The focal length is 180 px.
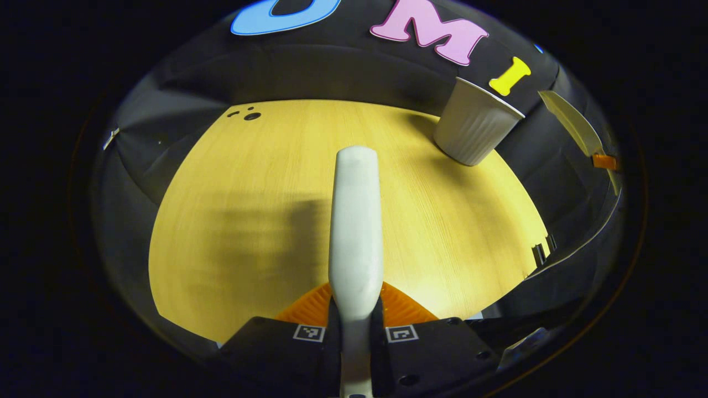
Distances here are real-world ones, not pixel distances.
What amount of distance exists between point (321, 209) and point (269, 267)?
128mm

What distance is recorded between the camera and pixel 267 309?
0.168 meters

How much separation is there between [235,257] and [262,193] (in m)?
0.129

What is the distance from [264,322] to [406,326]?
74 millimetres

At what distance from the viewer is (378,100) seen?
55.0cm

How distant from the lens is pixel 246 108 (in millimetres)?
451

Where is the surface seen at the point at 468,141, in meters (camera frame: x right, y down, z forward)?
(0.311, -0.186, 0.381)

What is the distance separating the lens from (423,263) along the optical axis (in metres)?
0.242

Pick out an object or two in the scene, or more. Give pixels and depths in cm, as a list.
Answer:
- broom [355,221]: 11.6 cm

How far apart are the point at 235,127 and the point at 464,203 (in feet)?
2.055

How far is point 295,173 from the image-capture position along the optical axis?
0.310 m

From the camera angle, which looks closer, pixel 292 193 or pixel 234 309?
pixel 234 309

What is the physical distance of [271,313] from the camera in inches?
6.50

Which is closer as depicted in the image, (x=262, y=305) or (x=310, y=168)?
(x=262, y=305)

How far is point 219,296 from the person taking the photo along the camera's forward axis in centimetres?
15.9

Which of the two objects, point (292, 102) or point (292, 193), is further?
point (292, 102)

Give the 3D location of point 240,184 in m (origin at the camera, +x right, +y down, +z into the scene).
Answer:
(-0.205, -0.036, 0.274)

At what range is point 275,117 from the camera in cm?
42.5
